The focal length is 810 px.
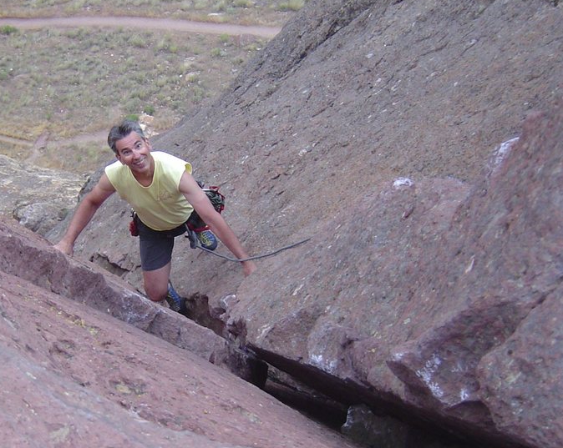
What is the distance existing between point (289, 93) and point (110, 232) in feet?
7.83

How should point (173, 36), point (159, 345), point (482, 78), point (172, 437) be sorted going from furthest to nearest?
point (173, 36), point (482, 78), point (159, 345), point (172, 437)

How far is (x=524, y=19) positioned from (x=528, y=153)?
346cm

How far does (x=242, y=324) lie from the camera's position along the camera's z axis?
516 cm

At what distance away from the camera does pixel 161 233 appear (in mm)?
6589

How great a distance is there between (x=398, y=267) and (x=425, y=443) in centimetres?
91

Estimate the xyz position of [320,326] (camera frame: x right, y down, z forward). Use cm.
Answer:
(20, 54, 423)

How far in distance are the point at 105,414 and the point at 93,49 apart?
31.0 m

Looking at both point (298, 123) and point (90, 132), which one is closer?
point (298, 123)

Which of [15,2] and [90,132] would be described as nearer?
[90,132]

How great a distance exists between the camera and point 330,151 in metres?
6.97

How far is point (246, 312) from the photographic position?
5.17m

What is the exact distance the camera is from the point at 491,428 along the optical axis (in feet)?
10.3

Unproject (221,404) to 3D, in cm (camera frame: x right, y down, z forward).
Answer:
(-26, 79, 352)

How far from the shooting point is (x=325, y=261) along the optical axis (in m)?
4.87

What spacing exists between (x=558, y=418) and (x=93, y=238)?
6.79m

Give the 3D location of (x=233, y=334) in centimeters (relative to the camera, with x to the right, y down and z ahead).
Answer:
(-32, 74, 542)

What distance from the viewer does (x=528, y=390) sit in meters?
2.84

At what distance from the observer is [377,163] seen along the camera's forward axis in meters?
6.27

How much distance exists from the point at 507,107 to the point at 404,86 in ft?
4.84

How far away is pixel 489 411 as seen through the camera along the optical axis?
10.1 ft

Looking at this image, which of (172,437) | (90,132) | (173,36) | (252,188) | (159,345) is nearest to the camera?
(172,437)

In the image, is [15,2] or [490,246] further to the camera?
[15,2]
